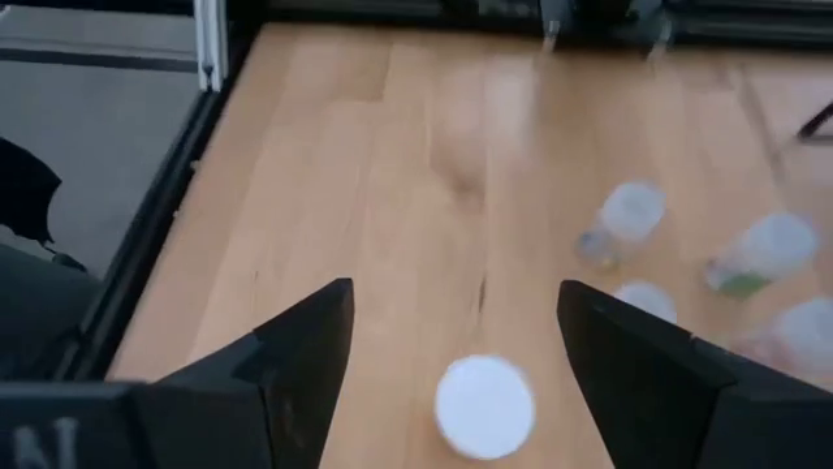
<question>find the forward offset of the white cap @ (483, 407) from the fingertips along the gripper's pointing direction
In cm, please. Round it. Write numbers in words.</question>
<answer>Five centimetres</answer>
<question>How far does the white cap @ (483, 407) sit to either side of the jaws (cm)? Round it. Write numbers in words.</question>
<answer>Right two centimetres</answer>
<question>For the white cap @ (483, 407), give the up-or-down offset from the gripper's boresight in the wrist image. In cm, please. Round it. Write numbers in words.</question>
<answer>Down eight centimetres</answer>
